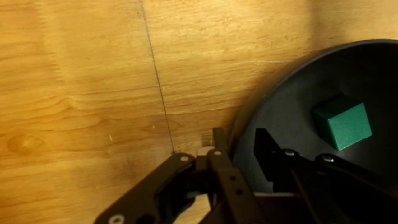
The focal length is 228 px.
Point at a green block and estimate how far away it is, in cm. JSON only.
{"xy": [348, 128], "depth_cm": 17.7}
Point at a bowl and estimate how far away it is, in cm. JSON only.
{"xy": [283, 106], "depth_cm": 18.7}
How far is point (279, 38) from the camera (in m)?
0.187
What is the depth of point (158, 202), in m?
0.094
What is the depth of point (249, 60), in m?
0.188
